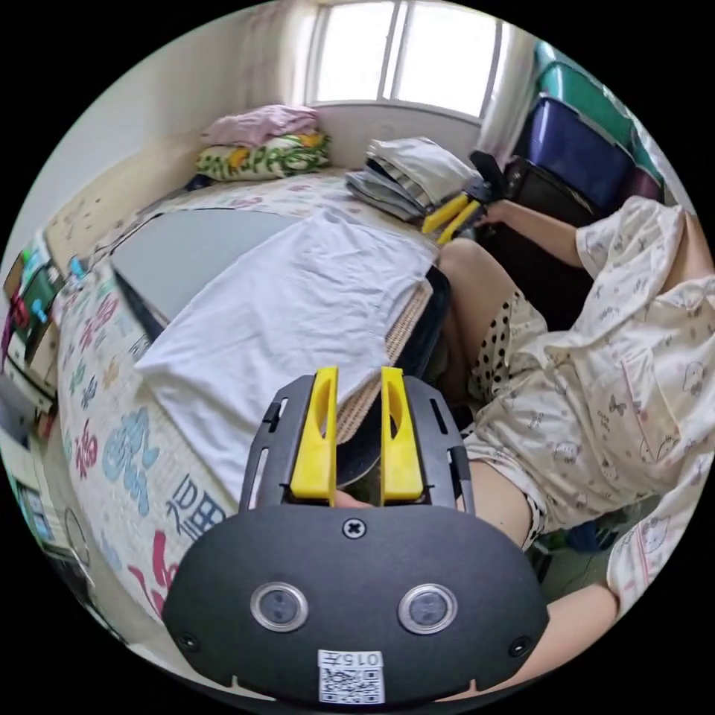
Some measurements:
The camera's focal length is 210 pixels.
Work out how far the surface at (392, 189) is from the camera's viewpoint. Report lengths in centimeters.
Maybe 69.9 cm.
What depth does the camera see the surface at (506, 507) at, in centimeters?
Somewhere near 24.3 cm.
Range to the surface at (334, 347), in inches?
14.2 in or so.
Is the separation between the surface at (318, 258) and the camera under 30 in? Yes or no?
yes
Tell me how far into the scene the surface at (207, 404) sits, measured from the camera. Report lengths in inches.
That's 11.2 in.
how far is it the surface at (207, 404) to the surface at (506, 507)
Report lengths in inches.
Looks like 20.5 in.
